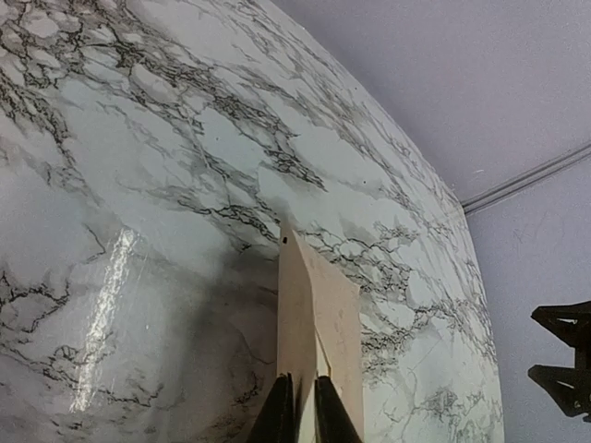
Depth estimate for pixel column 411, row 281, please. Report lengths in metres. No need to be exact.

The depth is 0.33m.

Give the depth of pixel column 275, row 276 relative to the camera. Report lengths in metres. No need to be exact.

0.19m.

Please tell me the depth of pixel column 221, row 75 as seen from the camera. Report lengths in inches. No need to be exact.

Pixel column 221, row 75 sits about 9in away.

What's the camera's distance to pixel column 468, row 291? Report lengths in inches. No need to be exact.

Maybe 20in.

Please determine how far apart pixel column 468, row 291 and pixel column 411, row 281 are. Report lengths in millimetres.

approx 259mm

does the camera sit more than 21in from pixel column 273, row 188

no

